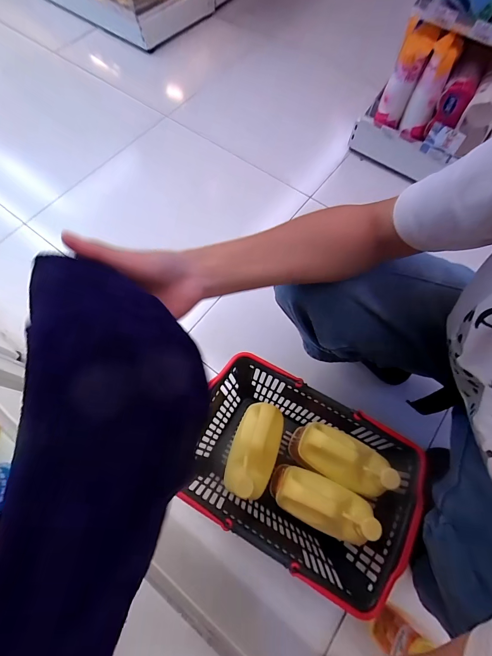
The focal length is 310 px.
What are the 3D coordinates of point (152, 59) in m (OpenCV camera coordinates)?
(-0.389, -1.116, 1.275)

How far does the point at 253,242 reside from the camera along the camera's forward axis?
0.327 meters

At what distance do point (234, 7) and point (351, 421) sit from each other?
5.643 ft

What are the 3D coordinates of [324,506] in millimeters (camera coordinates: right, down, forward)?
(111, 253, 434)

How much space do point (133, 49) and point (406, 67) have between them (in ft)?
3.608

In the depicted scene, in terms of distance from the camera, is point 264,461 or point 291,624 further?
point 291,624

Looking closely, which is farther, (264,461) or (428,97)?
(428,97)

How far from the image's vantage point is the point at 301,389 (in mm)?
540

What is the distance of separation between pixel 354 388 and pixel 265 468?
1.300 feet

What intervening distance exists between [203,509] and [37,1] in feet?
6.591

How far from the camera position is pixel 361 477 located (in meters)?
0.466

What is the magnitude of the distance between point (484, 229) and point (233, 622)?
70.6 cm

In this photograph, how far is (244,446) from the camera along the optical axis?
18.61 inches

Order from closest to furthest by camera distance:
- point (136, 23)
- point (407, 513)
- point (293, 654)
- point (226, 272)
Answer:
point (226, 272), point (407, 513), point (293, 654), point (136, 23)

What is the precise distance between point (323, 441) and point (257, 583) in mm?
354

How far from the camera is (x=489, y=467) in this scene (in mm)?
283

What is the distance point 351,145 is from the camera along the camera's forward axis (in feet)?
3.286

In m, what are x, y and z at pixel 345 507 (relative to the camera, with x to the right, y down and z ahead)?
(0.145, 0.262, 0.447)

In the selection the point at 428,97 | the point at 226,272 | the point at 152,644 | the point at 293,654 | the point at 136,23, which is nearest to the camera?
the point at 226,272

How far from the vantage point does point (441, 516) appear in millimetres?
347

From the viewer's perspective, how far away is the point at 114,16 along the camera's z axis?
1.137m

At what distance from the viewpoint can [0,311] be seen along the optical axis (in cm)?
79.9

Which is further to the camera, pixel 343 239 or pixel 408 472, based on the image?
pixel 408 472
